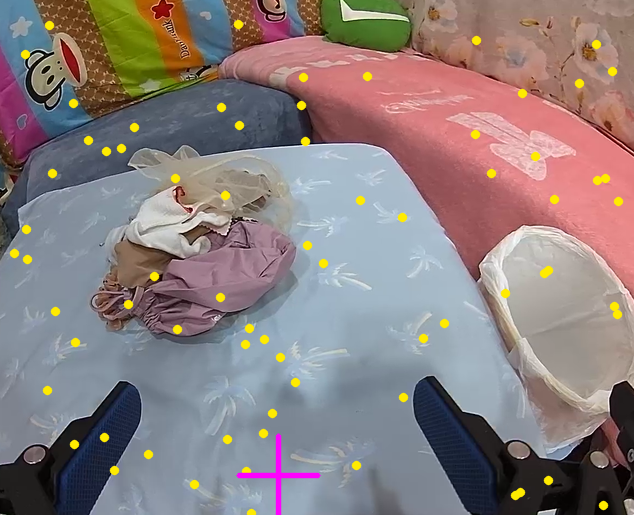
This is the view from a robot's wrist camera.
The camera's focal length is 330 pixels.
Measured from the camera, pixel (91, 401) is 22.1 centimetres away.
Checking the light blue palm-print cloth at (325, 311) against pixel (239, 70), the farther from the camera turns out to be pixel (239, 70).
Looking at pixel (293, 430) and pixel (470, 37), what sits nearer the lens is pixel (293, 430).
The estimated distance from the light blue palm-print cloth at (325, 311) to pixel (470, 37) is 114.5 centimetres.
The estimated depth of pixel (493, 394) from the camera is 23.7 centimetres.
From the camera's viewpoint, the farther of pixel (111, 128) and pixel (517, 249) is pixel (111, 128).
